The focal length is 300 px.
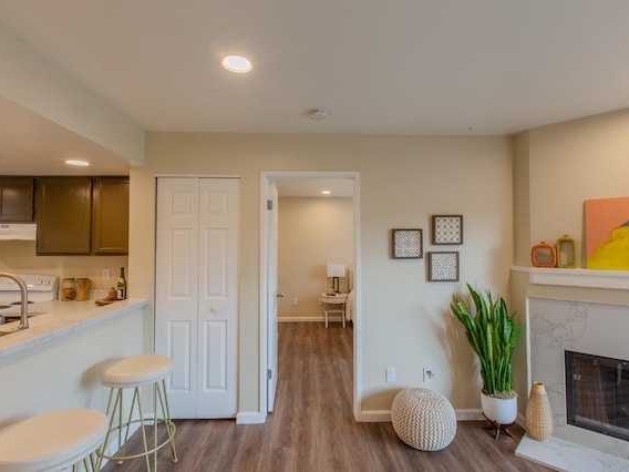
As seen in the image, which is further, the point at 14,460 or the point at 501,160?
the point at 501,160

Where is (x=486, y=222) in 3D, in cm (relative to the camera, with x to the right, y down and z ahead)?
(153, -12, 263)

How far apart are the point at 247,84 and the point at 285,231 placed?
421 cm

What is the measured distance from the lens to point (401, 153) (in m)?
2.64

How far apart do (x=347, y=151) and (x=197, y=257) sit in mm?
1594

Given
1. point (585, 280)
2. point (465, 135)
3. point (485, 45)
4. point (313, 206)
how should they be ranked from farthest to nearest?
point (313, 206), point (465, 135), point (585, 280), point (485, 45)

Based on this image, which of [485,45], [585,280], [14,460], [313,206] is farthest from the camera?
[313,206]

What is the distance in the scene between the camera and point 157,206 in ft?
8.45

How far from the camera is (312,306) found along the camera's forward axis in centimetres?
587

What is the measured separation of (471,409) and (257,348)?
6.31 ft

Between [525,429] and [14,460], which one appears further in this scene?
[525,429]

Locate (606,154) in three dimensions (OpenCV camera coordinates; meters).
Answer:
(2.16, -0.60, 2.18)

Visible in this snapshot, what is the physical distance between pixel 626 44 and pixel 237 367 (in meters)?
3.18

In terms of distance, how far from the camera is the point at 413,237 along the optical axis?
2.60 metres

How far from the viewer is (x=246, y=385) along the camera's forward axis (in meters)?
2.52

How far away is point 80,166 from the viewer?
8.76 ft

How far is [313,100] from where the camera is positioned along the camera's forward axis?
200cm

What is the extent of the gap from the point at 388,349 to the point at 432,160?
171cm

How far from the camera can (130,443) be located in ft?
7.33

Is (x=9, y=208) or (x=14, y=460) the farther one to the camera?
(x=9, y=208)

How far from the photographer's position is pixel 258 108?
2113 mm

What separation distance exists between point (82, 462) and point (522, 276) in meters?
3.40

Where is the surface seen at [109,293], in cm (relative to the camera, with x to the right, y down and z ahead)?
(-203, 56, 296)
